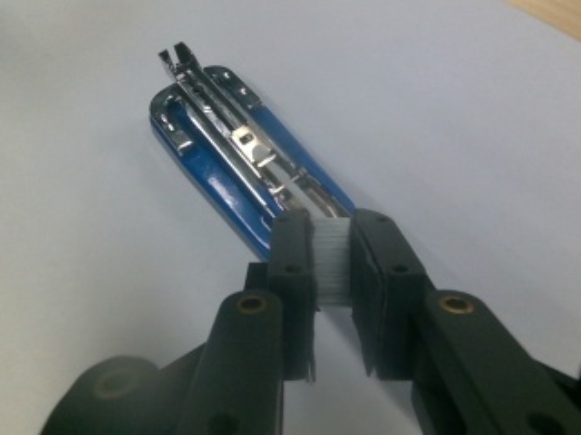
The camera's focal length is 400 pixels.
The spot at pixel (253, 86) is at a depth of 0.243 m.
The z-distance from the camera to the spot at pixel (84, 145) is 0.232 m.
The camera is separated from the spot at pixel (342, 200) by 0.164 m.
